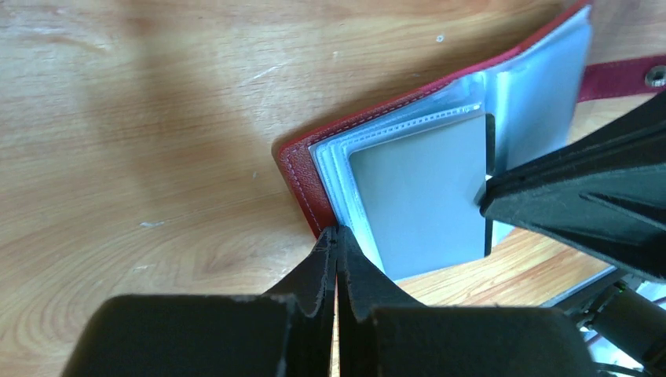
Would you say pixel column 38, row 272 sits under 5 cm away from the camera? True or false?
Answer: False.
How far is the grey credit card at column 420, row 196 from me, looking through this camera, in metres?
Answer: 0.141 m.
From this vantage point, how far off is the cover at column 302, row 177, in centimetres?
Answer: 12.9 cm.
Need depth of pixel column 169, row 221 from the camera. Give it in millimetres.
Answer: 116 mm.
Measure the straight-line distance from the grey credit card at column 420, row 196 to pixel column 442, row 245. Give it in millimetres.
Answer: 31 mm.
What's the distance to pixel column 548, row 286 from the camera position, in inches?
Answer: 12.6 in.
